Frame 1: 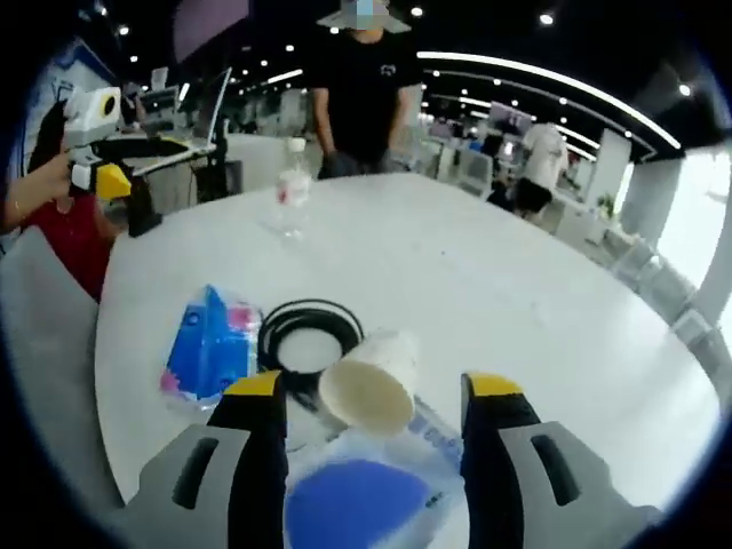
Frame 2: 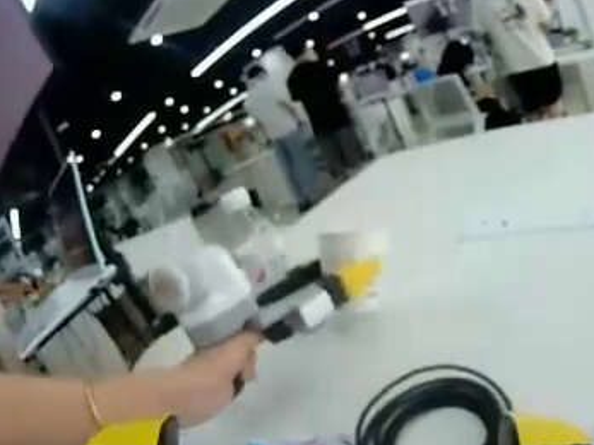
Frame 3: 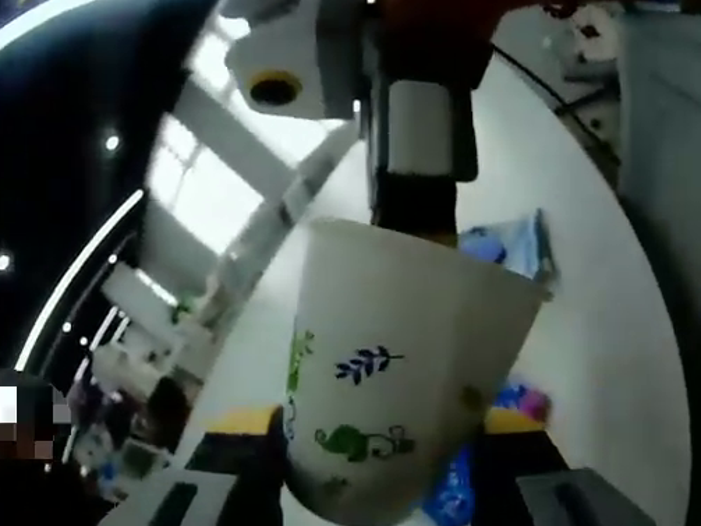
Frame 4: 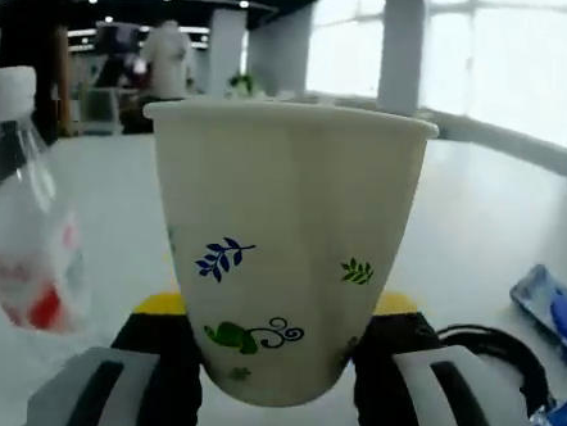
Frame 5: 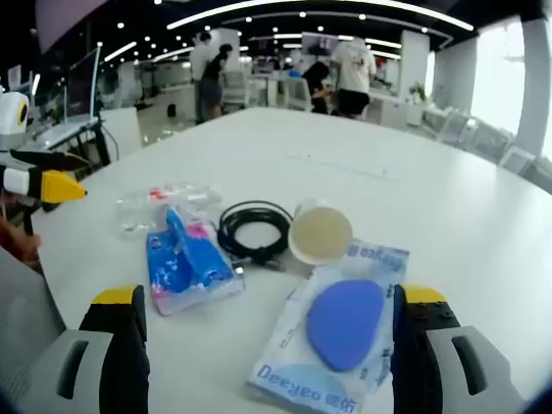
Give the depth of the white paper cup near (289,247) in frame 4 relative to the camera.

0.060m.

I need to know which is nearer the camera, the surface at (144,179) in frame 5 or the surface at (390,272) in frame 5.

The surface at (390,272) in frame 5.

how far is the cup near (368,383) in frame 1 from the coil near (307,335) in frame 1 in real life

0.126m.

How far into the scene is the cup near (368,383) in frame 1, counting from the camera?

0.145m.

